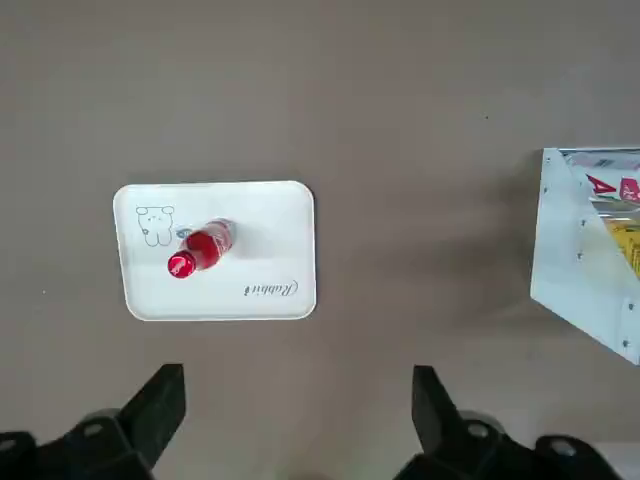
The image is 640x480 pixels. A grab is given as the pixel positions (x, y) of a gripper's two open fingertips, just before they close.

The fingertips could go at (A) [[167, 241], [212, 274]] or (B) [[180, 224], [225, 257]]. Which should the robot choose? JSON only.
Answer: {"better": "A", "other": "misses"}

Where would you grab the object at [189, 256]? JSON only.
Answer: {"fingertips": [[178, 240], [205, 273]]}

